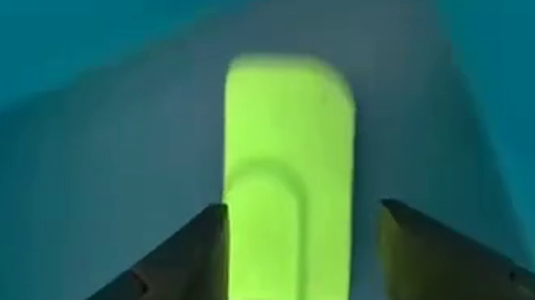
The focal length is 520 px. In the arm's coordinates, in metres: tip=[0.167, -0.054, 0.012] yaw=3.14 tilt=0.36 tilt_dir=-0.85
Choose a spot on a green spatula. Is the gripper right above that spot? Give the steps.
Green spatula: pixel (286, 180)
Where the gripper would land: (309, 202)
Gap right in the picture ~ -0.005 m
Gap up in the picture ~ 0.005 m
Picture right, in the arm's axes = (cos(yaw), sin(yaw)) = (cos(3.14), sin(3.14)) = (-1.000, 0.002)
Picture up, in the arm's axes = (-sin(yaw), cos(yaw)) = (-0.002, -1.000)
Move = gap right * picture right + gap up * picture up = -0.005 * (-1.000, 0.002) + 0.005 * (-0.002, -1.000) = (0.005, -0.005) m
New position = tip + move = (0.167, -0.054) + (0.005, -0.005) = (0.172, -0.059) m
Length of the move = sqrt(0.005**2 + (-0.005)**2) = 0.007 m
Lined up (within 0.02 m)? 0.007 < 0.02, so yes
